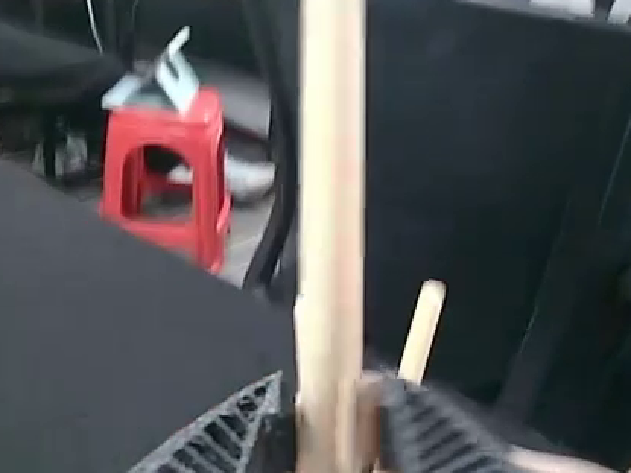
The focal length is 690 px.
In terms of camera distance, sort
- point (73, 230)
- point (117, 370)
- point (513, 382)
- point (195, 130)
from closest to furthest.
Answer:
1. point (117, 370)
2. point (73, 230)
3. point (513, 382)
4. point (195, 130)

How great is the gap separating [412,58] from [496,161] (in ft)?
0.390

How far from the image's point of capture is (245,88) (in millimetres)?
1807

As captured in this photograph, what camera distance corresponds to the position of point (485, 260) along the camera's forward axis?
687 millimetres

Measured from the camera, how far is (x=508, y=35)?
21.39 inches

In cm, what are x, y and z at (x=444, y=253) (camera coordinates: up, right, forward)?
(-1.7, 13.2, 69.8)

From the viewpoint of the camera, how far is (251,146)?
73.56 inches

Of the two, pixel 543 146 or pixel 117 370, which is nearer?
pixel 117 370

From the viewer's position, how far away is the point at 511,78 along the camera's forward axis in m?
0.565

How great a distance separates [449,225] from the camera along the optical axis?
680 millimetres

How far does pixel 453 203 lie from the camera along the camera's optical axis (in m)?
0.664

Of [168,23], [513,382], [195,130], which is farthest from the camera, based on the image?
[168,23]

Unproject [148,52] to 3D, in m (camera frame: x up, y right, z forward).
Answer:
(0.464, -0.422, 1.798)

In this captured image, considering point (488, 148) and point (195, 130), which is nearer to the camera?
point (488, 148)

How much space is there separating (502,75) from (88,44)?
130.8 cm

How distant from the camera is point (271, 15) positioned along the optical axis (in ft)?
2.310

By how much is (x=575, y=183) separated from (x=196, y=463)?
566 mm

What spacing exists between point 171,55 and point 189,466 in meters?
1.411

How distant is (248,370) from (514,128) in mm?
337

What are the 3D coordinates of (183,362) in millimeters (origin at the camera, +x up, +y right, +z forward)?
(-72, -75, 393)

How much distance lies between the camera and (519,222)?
2.137 feet

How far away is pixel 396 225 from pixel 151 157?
3.212 ft

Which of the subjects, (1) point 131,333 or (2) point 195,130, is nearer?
(1) point 131,333
